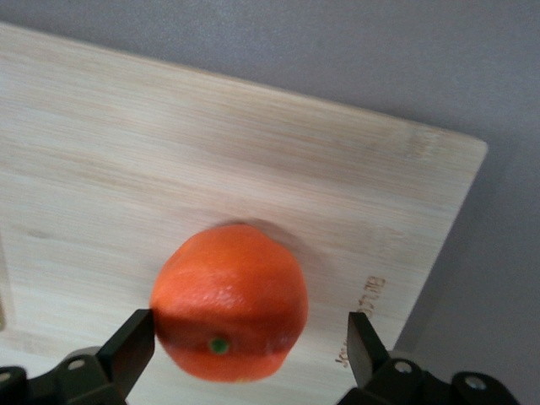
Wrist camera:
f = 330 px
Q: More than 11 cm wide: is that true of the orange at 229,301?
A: no
